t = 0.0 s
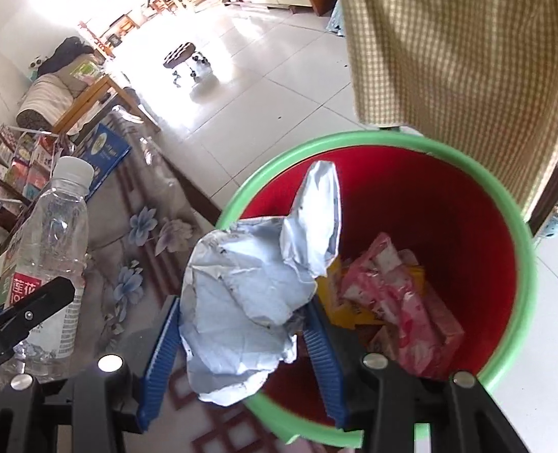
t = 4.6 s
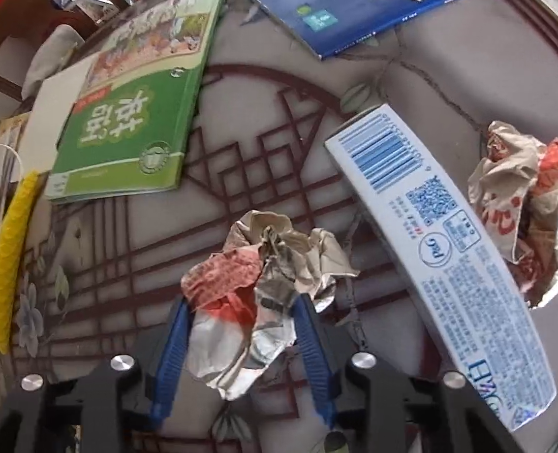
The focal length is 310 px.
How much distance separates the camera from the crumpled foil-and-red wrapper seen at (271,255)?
Roughly 13.0 centimetres.
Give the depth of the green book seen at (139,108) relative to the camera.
Roughly 24.3 centimetres.
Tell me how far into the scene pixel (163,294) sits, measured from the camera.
Roughly 19.7 centimetres.
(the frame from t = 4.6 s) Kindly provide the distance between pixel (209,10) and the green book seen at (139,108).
Roughly 13.4 centimetres.
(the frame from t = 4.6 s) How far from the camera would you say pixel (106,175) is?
Roughly 23.3 centimetres.
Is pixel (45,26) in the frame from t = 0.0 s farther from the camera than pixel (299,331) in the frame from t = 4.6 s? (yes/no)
Yes.
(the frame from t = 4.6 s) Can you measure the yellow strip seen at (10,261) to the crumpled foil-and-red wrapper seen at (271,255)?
Roughly 32.9 centimetres.
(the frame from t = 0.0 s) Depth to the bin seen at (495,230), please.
Roughly 19.6 centimetres.
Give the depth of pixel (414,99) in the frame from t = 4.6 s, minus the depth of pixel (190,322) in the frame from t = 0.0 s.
7.1 centimetres.
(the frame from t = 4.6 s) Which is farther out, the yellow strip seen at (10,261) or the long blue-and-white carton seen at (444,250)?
The yellow strip.
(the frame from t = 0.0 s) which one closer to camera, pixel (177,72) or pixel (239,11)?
Pixel (177,72).
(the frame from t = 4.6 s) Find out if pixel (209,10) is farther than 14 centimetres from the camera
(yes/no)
Yes.
